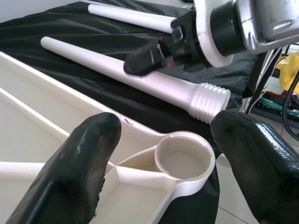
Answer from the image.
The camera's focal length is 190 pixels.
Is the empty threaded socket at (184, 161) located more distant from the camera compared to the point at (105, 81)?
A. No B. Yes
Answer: A. No
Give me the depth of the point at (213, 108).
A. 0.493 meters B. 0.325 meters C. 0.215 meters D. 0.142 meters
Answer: C. 0.215 meters
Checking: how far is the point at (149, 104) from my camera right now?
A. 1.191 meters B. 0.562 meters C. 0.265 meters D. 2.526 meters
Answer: C. 0.265 meters
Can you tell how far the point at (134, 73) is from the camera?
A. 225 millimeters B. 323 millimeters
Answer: A. 225 millimeters
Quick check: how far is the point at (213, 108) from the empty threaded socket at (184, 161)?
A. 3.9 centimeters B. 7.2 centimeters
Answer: B. 7.2 centimeters
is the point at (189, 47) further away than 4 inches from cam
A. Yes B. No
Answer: A. Yes
